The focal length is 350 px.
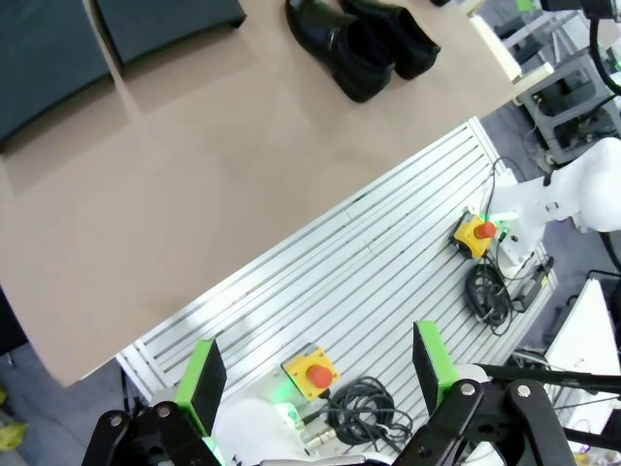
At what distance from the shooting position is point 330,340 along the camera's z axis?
0.678 metres

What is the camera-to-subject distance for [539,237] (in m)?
0.787

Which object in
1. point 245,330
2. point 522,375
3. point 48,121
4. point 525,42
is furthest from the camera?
point 525,42

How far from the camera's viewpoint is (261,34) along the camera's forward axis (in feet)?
1.842

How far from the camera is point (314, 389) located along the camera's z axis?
22.99 inches

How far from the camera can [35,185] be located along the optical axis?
0.405 metres

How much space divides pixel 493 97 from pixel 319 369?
0.751 metres

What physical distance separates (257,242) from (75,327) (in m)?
0.300

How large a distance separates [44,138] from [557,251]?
2787mm

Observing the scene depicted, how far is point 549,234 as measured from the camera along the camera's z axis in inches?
83.34

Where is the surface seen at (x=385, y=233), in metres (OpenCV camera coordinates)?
(0.156, -0.013, 0.749)

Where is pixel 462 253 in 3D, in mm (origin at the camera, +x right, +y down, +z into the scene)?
(367, 36, 816)

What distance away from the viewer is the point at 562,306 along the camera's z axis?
2.070m

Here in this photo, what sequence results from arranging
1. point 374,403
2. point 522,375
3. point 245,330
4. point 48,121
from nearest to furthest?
1. point 48,121
2. point 522,375
3. point 245,330
4. point 374,403

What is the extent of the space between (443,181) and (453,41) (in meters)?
0.365

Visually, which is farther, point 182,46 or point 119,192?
point 182,46

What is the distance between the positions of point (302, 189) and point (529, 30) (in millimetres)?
2266

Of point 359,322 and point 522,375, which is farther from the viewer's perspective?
point 359,322

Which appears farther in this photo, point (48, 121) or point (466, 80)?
point (466, 80)

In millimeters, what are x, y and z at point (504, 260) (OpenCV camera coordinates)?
(508, 57, 846)

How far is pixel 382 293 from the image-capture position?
731 mm

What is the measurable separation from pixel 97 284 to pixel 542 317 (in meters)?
2.428

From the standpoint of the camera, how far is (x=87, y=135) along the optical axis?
44.2cm
